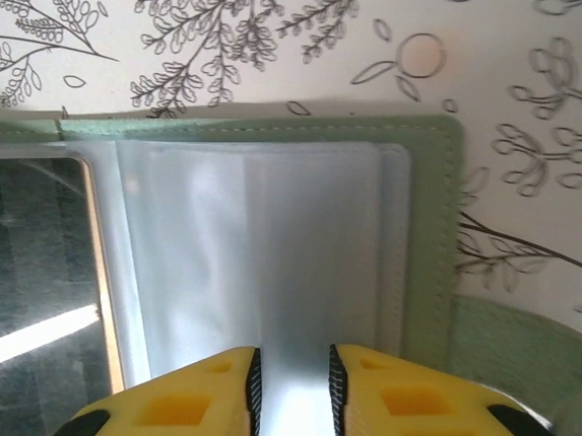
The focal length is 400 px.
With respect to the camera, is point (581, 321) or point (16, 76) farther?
point (16, 76)

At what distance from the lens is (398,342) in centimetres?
9.8

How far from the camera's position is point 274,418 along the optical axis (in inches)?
4.24

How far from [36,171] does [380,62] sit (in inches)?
3.65

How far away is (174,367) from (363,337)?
0.181 ft

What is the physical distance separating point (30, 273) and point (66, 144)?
1.54 inches

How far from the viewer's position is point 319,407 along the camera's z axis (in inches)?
4.12

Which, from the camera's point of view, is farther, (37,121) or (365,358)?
(37,121)

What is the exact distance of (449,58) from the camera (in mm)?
79

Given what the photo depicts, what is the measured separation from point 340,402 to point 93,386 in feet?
0.26

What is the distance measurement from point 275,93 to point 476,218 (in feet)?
0.17

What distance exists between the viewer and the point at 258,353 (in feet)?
0.30

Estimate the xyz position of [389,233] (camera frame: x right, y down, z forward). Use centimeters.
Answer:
(2.3, 0.4, 9.1)

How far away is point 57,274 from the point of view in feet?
0.37

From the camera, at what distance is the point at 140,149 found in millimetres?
101

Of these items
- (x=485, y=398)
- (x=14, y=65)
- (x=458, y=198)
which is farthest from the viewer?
(x=14, y=65)

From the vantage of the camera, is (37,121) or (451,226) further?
(37,121)

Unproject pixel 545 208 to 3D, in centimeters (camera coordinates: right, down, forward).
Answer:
(5.3, -0.2, 8.2)

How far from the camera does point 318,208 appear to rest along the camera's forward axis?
9.1 cm

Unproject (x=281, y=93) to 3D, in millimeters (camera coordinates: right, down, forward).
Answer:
(-2, -28, 90)

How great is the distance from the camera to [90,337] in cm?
11.6

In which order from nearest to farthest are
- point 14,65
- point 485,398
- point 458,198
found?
point 485,398 < point 458,198 < point 14,65

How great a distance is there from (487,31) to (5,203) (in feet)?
0.41
